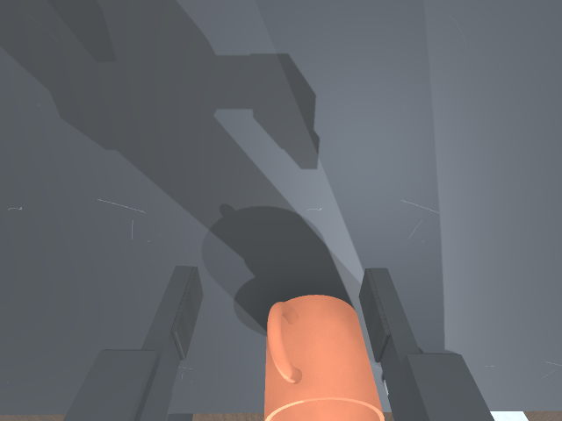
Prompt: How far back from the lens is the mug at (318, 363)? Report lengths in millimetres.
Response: 213

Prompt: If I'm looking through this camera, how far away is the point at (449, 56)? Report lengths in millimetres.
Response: 159

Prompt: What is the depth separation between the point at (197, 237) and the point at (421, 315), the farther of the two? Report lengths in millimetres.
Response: 56

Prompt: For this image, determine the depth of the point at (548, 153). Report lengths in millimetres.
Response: 191

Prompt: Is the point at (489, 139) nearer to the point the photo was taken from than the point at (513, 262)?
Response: Yep

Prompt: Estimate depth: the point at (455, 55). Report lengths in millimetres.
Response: 159

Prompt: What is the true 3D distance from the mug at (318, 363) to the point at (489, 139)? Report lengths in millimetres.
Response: 187

